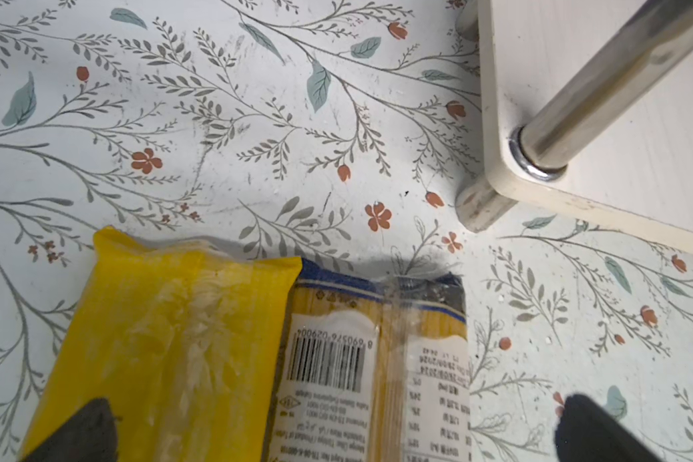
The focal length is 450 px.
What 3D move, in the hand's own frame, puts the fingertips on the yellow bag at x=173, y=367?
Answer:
Left 2.3 inches, then down 2.0 inches, then forward 2.3 inches
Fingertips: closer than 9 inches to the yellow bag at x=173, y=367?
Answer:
Yes
